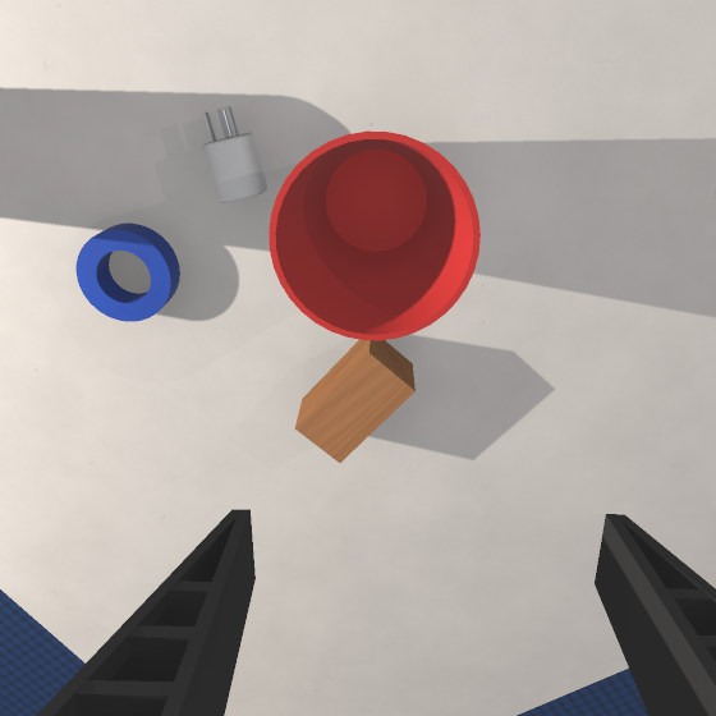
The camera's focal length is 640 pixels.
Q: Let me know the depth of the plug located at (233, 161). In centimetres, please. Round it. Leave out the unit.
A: 34
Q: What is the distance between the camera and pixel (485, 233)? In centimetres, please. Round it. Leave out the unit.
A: 38
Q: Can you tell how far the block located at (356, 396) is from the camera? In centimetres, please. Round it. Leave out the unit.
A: 38
